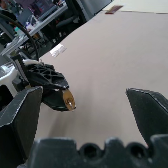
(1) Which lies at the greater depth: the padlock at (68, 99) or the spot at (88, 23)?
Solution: The spot at (88, 23).
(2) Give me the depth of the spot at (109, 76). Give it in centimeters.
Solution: Somewhere near 27.5 cm.
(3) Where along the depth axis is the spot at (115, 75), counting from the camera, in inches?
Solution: 10.6 in from the camera.
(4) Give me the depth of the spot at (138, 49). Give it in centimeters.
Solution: 28.8 cm, roughly.
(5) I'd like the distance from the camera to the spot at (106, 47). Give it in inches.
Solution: Looks like 14.3 in.
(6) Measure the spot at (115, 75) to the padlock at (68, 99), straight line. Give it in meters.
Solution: roughly 0.150 m
